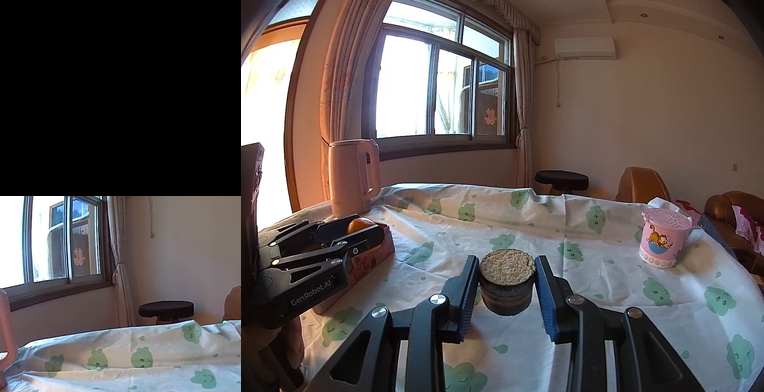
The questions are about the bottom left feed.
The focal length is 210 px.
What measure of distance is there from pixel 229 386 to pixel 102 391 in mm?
206

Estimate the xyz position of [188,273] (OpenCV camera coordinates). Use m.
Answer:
(0.808, -0.270, 2.426)

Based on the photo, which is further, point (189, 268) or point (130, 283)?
point (130, 283)

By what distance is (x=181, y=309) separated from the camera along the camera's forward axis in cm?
198.8

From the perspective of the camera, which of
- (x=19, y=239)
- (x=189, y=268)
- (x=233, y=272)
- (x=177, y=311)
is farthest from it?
(x=189, y=268)

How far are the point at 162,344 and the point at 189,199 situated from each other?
8.038 feet

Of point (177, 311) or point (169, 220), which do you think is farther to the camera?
point (169, 220)

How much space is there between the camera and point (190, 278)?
2.42 meters

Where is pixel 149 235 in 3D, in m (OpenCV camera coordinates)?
(0.341, -0.767, 2.588)

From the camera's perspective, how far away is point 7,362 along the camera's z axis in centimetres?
37.5

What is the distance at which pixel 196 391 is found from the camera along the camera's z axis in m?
0.27

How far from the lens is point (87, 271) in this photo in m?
2.26

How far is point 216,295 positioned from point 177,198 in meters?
1.34

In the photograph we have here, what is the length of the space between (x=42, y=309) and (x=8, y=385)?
1139 millimetres

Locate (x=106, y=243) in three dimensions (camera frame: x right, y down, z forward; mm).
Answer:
(-180, -601, 2439)

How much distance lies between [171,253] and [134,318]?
923 millimetres

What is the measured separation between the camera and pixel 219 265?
226.2cm

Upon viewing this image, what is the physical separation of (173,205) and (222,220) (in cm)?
62.5

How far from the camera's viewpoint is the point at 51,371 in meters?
0.39

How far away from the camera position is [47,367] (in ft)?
1.32

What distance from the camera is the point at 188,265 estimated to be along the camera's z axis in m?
2.42

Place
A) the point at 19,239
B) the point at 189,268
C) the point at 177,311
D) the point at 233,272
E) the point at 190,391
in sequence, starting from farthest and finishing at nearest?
the point at 189,268 → the point at 233,272 → the point at 177,311 → the point at 19,239 → the point at 190,391

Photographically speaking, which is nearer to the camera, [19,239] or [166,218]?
[19,239]
